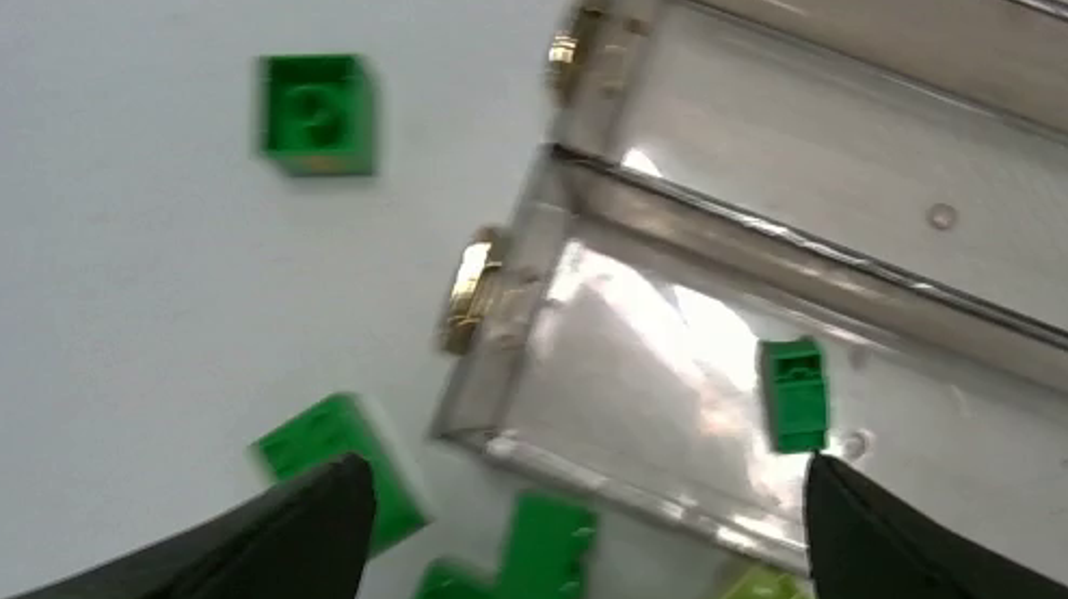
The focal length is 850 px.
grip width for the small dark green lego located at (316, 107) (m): 0.035
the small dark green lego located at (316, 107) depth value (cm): 26.4
